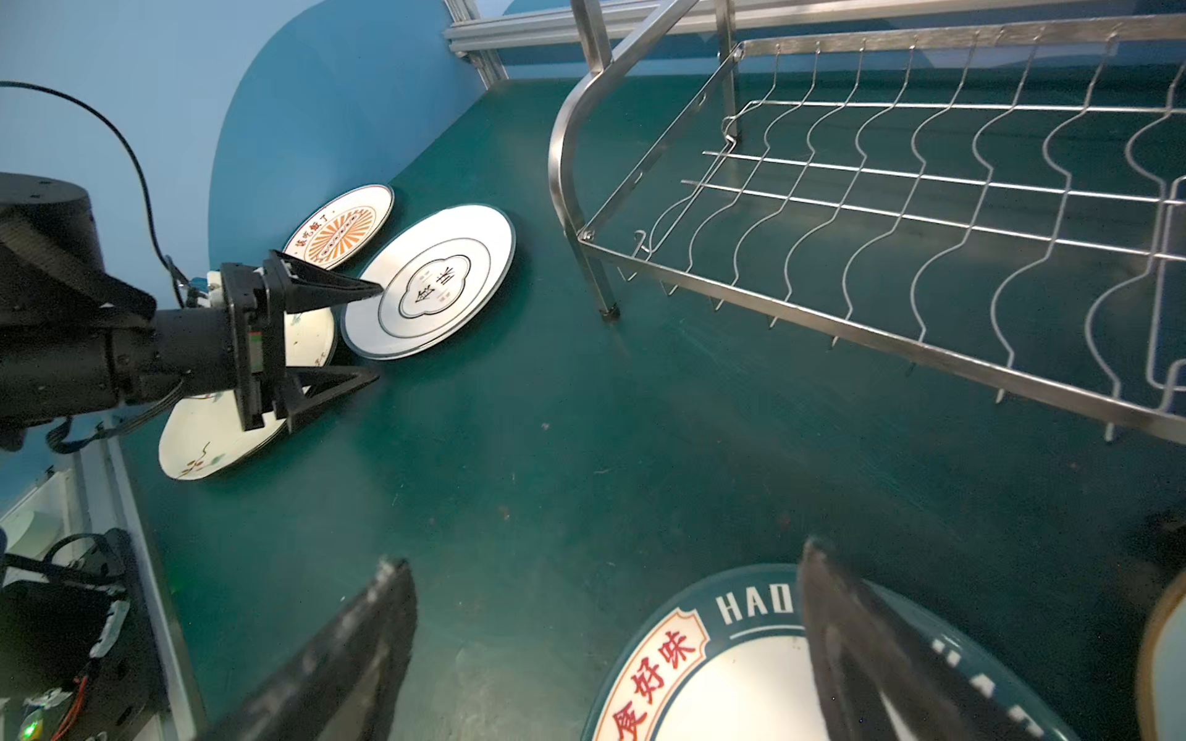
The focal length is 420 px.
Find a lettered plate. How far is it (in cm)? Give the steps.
Location: (442, 266)
Endpoints: (350, 346), (506, 218)
Span in the image = √((506 − 350)² + (346 − 218)²) = 202 px
Actual span ≈ 20.5 cm
Distance from the camera = focal length × actual span ÷ span in the image = 420 × 20.5 ÷ 202 = 42.6 cm
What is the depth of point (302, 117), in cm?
57.4
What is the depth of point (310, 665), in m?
0.066
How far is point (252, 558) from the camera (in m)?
0.331
